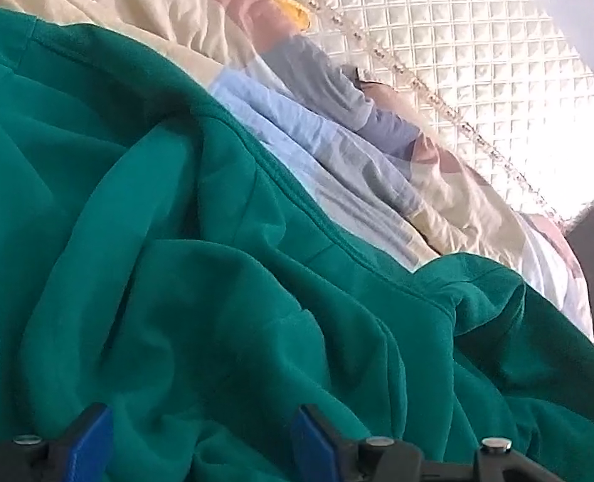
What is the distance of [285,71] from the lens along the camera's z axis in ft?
2.224

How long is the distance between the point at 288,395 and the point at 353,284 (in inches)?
6.44

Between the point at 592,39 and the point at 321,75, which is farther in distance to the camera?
the point at 592,39

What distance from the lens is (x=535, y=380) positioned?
0.469 m

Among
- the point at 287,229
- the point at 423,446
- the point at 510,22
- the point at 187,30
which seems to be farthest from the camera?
the point at 510,22

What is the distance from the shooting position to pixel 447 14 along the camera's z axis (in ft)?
3.381

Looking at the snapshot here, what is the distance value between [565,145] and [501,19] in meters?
0.379

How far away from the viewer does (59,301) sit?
20.5 cm

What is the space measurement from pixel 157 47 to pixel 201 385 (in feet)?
1.493

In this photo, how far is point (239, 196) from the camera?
0.341 m

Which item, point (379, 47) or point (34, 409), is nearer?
point (34, 409)

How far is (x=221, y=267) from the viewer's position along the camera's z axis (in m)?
0.258

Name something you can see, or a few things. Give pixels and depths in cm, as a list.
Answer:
- quilted cream headboard (454,2): 101.8 cm
- large green hoodie (78,216): 25.2 cm

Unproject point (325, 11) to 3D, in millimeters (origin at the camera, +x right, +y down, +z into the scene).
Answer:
(70, -458, 1000)

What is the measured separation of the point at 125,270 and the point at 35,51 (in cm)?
24.5

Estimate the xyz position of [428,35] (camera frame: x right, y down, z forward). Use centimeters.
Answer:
(29.0, -43.4, 105.1)

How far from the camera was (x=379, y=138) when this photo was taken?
2.487 feet

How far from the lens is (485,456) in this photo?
94 millimetres
